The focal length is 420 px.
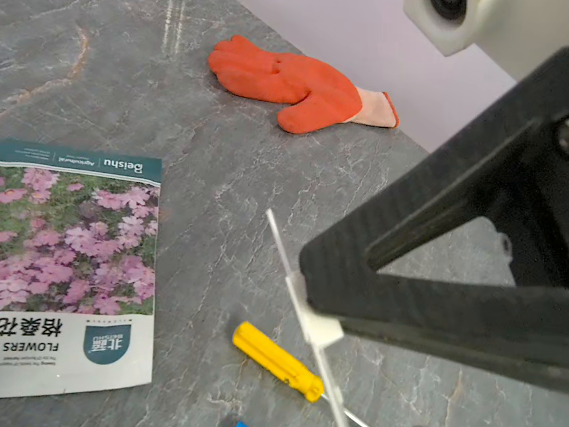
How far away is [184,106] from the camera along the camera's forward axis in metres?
0.41

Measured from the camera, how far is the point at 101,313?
0.883 ft

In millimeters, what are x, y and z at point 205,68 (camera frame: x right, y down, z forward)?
(-83, -146, 457)

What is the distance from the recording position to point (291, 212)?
1.234 ft

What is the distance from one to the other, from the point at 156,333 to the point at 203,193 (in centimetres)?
12.0

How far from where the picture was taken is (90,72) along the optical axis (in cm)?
39.7

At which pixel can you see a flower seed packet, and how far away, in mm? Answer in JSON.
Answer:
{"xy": [54, 270], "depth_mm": 272}

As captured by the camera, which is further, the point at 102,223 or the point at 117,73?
the point at 117,73

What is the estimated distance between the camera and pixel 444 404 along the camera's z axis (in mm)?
313

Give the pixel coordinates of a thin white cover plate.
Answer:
[317,329]

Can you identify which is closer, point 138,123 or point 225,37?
point 138,123

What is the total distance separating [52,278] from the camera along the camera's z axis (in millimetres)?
269

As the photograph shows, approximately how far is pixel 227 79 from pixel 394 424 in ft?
1.08

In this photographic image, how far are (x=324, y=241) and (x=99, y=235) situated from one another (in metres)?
0.24

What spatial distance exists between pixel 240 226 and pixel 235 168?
0.06 metres

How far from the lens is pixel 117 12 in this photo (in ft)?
1.52

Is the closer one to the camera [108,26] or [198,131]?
[198,131]

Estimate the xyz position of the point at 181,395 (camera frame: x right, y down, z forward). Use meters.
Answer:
(-0.062, 0.103, 0.261)

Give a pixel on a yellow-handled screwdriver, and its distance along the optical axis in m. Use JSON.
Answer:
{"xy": [277, 362], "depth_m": 0.275}

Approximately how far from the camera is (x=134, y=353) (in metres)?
0.26

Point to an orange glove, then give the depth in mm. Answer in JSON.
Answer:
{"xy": [293, 83], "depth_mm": 464}
